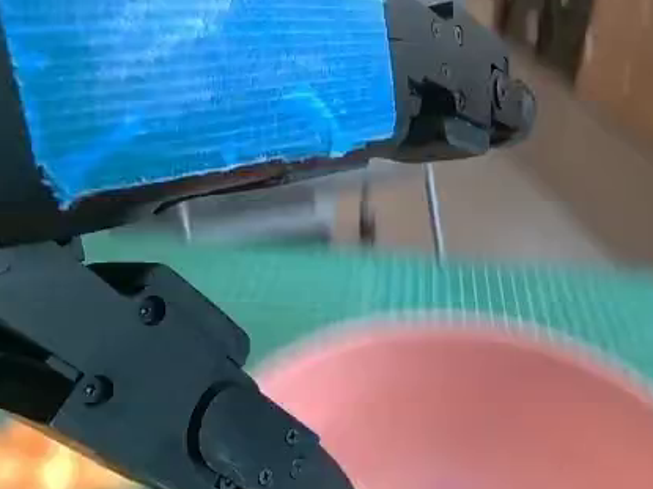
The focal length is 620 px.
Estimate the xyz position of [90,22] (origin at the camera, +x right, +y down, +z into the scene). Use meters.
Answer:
(-0.021, -0.020, 0.057)

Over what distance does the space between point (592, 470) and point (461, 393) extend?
6.9 cm

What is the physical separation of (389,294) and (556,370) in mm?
196

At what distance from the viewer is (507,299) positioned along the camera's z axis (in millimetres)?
464

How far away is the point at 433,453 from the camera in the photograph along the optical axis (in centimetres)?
29.8

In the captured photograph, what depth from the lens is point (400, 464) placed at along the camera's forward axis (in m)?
0.294

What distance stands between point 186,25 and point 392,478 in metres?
0.269

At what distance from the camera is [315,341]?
1.378 feet

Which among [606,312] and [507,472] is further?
[606,312]

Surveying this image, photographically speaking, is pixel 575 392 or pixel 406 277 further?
pixel 406 277

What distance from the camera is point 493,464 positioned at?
0.294 m

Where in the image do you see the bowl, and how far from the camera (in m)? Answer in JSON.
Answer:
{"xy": [600, 425], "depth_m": 0.271}

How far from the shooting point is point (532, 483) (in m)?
0.285

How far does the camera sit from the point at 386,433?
11.43 inches

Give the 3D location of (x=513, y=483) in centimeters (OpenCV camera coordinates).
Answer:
(9.1, 11.6, 28.8)

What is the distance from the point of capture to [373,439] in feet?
0.941

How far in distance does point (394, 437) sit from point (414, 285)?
199mm

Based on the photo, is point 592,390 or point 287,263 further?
point 287,263
